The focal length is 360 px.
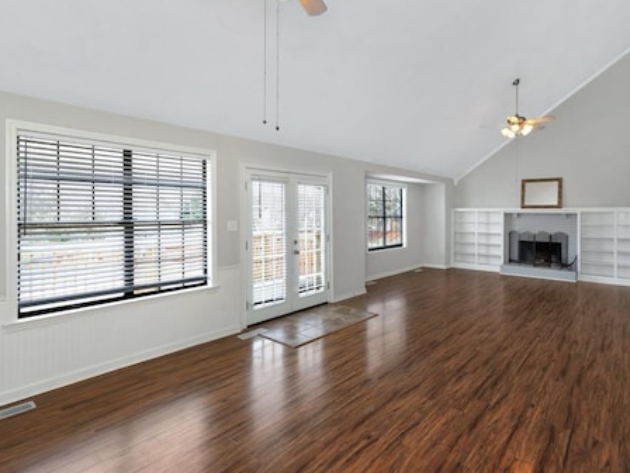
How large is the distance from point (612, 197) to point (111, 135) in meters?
8.61

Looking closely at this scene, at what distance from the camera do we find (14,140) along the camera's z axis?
3039mm

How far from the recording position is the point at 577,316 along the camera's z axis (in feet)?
15.9

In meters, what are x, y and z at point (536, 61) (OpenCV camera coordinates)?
(3.52, -2.77, 5.35)

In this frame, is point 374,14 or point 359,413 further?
point 374,14

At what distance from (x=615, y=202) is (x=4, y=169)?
30.5 ft

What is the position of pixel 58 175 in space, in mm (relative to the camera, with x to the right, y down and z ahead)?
(-2206, -537, 3294)

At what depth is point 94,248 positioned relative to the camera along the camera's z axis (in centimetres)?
354

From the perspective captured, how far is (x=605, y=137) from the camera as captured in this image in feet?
22.5

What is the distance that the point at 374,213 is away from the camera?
8199 mm

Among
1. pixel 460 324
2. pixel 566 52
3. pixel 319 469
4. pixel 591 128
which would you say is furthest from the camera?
pixel 591 128

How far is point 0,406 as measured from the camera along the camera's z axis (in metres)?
3.04

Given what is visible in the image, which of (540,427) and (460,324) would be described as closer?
(540,427)

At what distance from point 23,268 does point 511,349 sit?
15.3 feet

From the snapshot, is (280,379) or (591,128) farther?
(591,128)

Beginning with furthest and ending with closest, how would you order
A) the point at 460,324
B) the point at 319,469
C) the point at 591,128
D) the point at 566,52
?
1. the point at 591,128
2. the point at 566,52
3. the point at 460,324
4. the point at 319,469

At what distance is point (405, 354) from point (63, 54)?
13.1 feet

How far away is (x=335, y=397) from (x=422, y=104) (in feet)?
14.1

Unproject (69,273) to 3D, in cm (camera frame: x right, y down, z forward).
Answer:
(-217, 33, 341)

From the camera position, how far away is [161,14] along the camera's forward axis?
2760mm

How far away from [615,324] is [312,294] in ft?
13.5

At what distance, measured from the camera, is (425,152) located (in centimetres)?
697

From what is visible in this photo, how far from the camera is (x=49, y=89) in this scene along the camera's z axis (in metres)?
3.08
